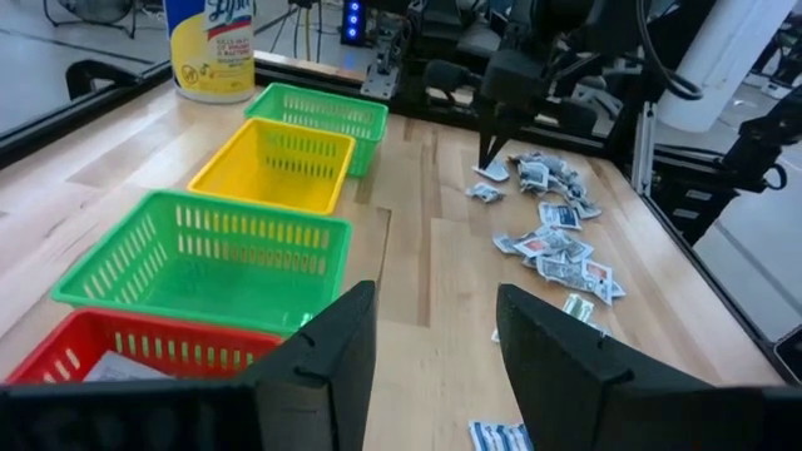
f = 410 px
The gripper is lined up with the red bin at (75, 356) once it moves eighteen centimetres to the left and eight centimetres down.
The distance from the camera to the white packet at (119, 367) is twenty-two centimetres.
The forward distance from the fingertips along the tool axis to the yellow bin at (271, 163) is thirty-five centimetres.
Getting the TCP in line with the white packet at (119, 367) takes sixteen centimetres to the left and nine centimetres down.
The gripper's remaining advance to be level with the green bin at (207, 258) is twenty centimetres.
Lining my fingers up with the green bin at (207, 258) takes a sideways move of seventeen centimetres to the left.
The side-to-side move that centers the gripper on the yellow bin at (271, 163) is sixteen centimetres to the left.
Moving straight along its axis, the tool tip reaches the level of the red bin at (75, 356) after eight centimetres.
